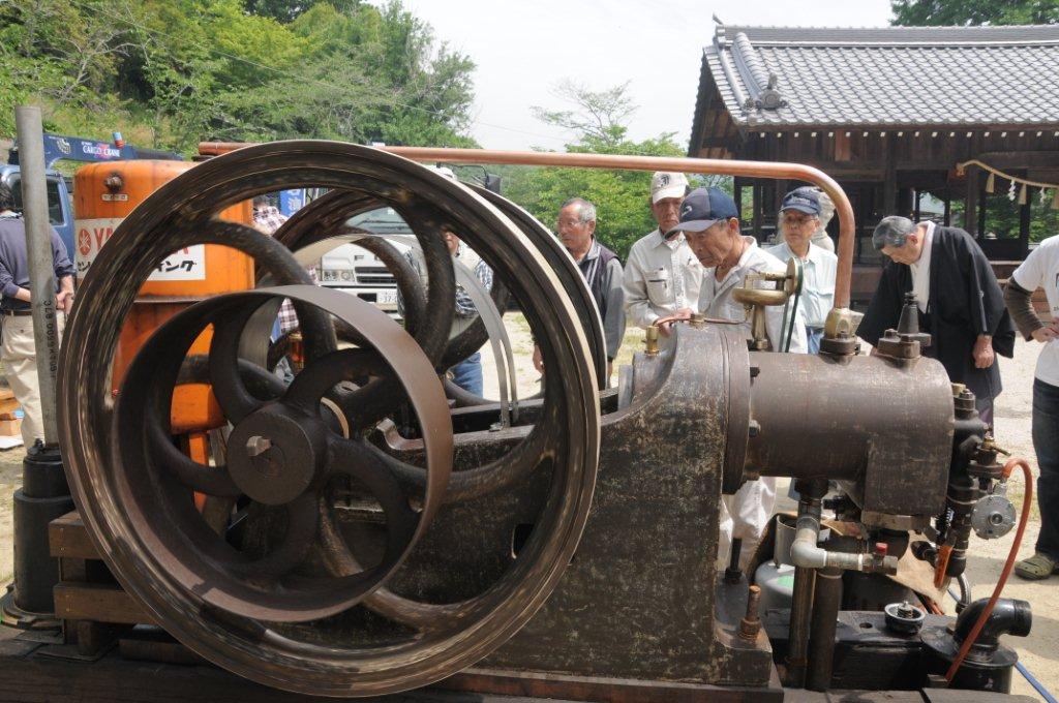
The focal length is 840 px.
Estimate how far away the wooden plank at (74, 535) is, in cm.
176.6
